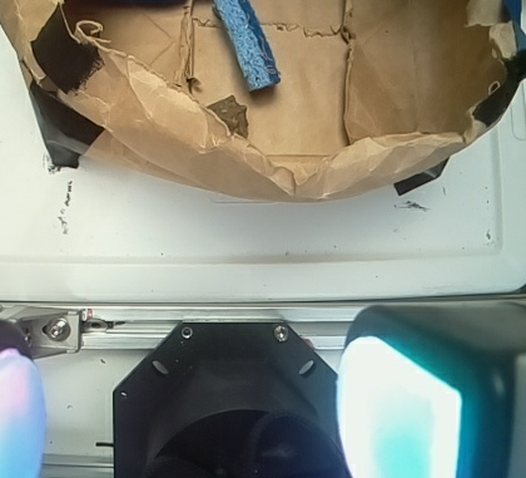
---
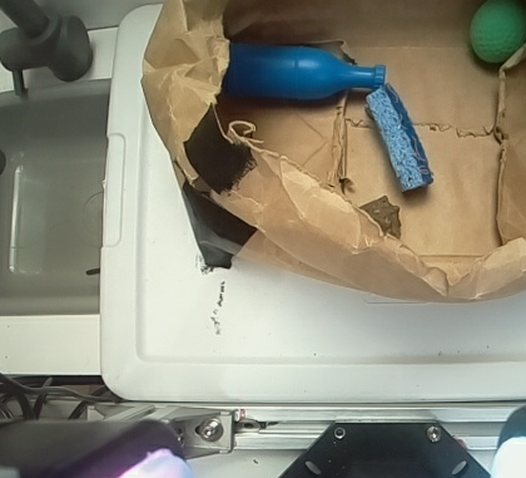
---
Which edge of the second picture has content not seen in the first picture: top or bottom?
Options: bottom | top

top

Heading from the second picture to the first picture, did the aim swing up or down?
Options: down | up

down

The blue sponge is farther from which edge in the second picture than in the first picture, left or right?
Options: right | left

left

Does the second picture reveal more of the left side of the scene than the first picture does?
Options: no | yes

yes

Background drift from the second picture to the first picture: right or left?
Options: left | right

left

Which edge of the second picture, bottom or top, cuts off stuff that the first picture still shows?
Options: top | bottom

bottom

